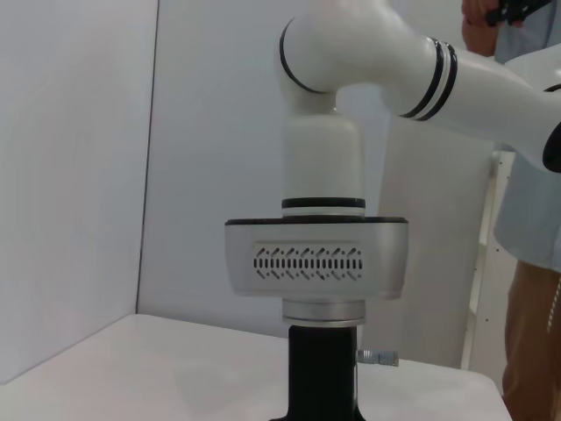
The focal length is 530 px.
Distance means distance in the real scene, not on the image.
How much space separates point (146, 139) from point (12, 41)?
1.076 feet

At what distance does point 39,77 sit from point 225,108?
12.51 inches

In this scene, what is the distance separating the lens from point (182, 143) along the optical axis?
86.7cm

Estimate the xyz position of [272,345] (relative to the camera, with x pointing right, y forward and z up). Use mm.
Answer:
(-4, 824, -204)

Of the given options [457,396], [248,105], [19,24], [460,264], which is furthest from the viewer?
[460,264]

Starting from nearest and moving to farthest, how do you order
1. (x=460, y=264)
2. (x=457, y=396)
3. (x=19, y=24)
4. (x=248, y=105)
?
(x=19, y=24) < (x=457, y=396) < (x=248, y=105) < (x=460, y=264)

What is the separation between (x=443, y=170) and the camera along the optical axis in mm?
1788

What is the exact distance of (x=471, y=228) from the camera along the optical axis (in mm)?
1772

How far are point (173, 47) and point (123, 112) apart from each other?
0.153 meters

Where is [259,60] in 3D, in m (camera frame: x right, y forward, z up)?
(-0.023, 0.841, 0.240)

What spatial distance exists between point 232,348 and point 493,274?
1.197 meters

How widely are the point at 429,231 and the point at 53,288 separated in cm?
137.7

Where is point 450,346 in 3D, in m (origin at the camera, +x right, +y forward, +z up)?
(0.586, 1.790, -0.443)

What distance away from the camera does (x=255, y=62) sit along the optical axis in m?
0.843

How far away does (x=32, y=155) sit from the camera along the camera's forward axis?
1.950 ft

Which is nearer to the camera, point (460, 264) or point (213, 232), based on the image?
point (213, 232)

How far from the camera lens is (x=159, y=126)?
0.869 meters

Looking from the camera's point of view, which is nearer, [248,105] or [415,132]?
[248,105]

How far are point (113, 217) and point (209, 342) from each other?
0.770 feet

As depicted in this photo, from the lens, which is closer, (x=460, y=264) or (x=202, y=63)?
(x=202, y=63)

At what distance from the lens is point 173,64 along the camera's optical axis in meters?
0.859

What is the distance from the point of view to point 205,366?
717 mm

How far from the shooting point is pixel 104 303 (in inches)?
31.12
